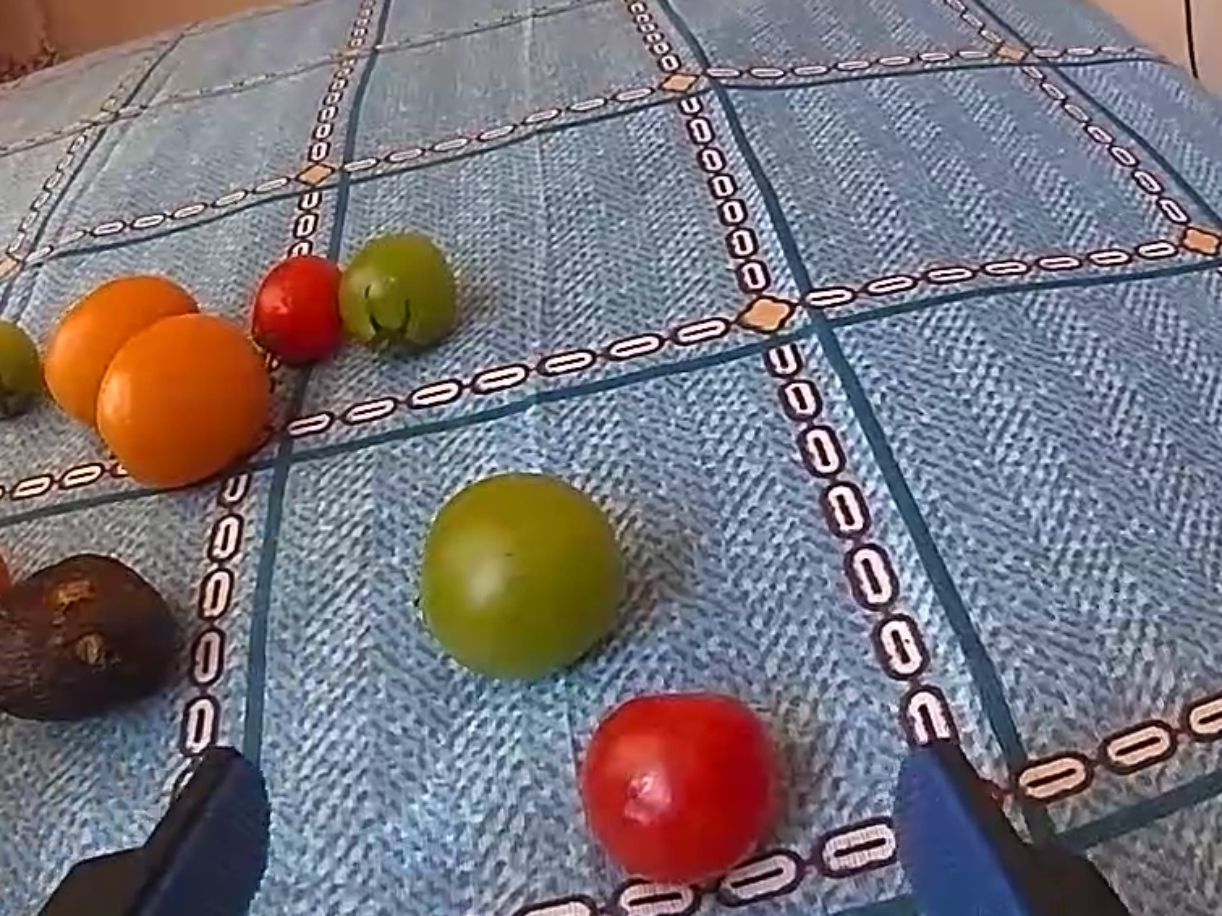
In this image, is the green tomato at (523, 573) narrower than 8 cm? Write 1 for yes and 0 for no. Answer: 1
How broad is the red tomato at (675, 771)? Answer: 2.7 cm
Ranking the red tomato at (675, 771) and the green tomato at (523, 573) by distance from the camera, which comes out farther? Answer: The green tomato
